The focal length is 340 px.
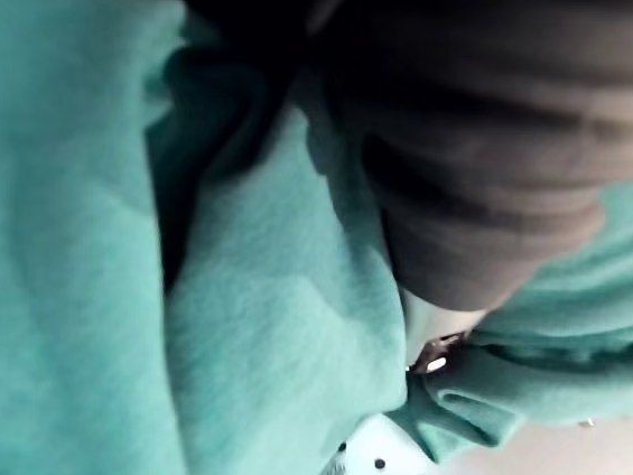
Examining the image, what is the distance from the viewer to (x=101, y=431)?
0.147ft

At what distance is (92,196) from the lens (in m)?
0.045

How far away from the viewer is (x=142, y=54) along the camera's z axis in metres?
0.047

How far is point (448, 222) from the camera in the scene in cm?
6.3

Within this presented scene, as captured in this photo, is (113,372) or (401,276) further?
(401,276)

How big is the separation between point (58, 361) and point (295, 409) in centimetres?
4.1

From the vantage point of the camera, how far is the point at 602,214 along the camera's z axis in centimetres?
6.6

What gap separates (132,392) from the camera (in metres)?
0.046

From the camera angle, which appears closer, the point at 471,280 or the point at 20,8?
the point at 20,8

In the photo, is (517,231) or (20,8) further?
(517,231)

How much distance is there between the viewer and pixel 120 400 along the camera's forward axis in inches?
1.80

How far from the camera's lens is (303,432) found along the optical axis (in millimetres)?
74

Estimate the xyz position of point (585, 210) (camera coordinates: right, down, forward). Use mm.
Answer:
(50, -5, 62)

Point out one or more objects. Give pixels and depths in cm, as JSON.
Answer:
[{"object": "teal cloth", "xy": [73, 257], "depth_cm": 4.7}]

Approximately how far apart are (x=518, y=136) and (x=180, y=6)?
2.11 inches

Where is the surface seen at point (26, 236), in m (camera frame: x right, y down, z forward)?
(-0.036, 0.000, 0.043)

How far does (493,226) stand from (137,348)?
0.203 ft

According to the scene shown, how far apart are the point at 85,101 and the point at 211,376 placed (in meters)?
0.043
